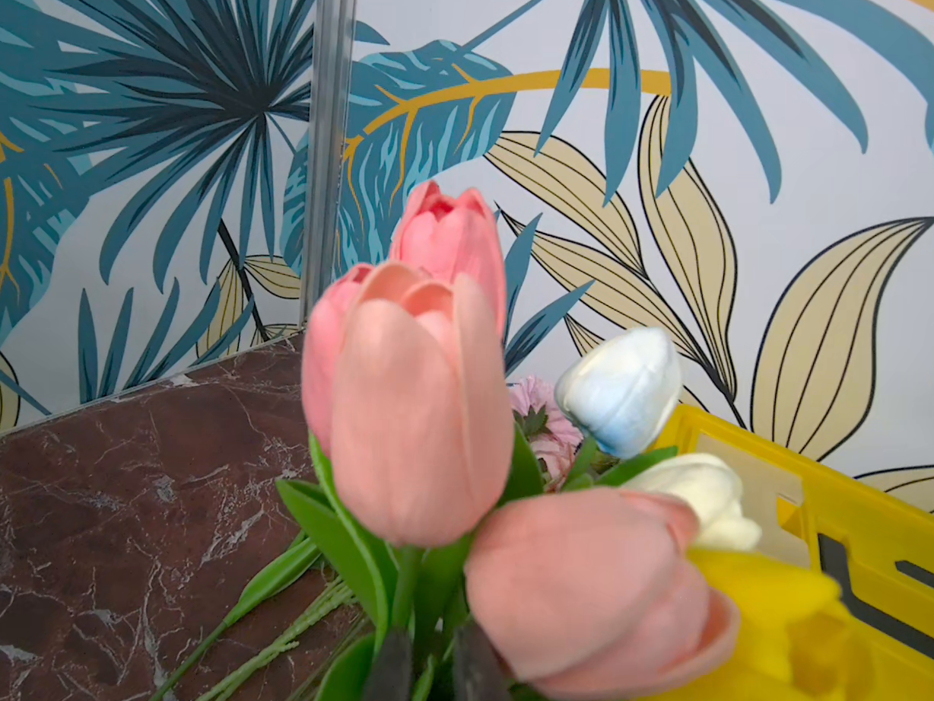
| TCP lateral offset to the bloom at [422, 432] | 0.2 centimeters left |
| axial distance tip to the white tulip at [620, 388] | 7.8 centimeters |
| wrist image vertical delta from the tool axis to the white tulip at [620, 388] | 0.8 centimeters up |
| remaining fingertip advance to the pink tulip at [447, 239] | 6.4 centimeters |
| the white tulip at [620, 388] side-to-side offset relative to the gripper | 5.7 centimeters right |
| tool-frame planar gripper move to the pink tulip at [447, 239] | 0.2 centimeters right; 5.5 centimeters up |
